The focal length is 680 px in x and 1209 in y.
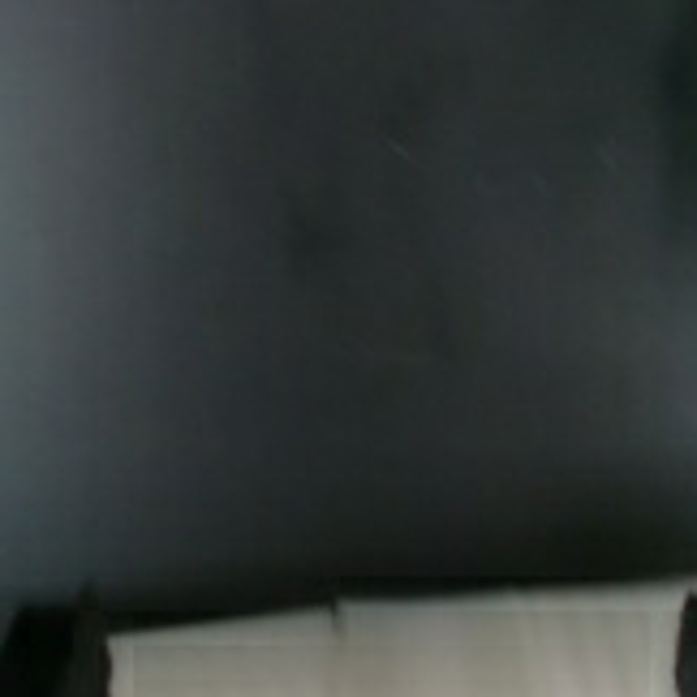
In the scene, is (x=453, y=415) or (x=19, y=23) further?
(x=453, y=415)

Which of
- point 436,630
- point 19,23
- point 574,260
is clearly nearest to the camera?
point 19,23

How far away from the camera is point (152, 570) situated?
0.615ft

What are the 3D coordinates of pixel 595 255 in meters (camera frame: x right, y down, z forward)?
(0.059, -0.012, 0.162)

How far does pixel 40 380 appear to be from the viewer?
168 mm

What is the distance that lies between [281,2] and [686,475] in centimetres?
12.6

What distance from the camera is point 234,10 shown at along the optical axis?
0.142m

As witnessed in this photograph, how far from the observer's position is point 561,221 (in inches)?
6.25

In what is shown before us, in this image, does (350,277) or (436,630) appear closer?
(350,277)

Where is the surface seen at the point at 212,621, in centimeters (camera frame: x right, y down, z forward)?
(-3.8, 4.3, 19.4)

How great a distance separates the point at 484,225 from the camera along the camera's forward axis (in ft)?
0.521

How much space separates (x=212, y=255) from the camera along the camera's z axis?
0.159m

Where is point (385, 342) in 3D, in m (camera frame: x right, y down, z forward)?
(0.009, -0.001, 0.168)

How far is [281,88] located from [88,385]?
66mm

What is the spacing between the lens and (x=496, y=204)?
6.19 inches

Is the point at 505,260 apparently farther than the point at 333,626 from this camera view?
No

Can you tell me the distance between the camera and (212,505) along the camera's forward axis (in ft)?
0.594

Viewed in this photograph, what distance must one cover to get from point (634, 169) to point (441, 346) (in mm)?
50

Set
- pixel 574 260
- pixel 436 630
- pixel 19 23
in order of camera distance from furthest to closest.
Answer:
pixel 436 630 > pixel 574 260 > pixel 19 23

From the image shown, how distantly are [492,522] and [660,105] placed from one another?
0.073 metres

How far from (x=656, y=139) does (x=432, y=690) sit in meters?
0.096

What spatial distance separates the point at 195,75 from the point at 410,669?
0.104 metres

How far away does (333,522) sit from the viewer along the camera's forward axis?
0.184 m
